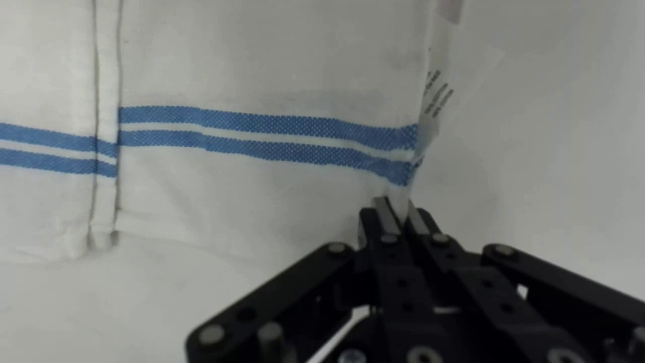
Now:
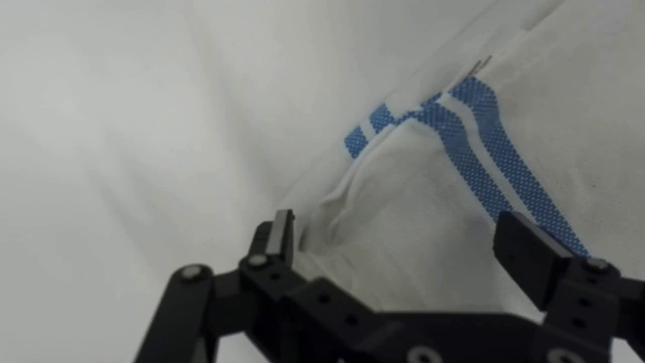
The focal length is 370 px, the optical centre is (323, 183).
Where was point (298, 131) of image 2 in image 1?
out of view
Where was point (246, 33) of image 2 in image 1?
out of view
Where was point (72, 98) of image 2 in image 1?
out of view
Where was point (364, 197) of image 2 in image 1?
out of view
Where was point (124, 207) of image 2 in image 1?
out of view
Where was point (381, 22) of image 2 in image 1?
out of view
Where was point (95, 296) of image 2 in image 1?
out of view
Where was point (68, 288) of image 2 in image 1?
out of view
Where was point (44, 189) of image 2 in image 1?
out of view
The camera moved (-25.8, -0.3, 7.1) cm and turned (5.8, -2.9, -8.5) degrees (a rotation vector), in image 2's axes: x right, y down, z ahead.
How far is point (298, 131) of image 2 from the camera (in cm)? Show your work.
Match in image 1: out of view, so can't triangulate
Estimated depth ≈ 18.6 cm
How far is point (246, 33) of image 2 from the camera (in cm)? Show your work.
Match in image 1: out of view, so can't triangulate
Estimated depth ≈ 17.4 cm
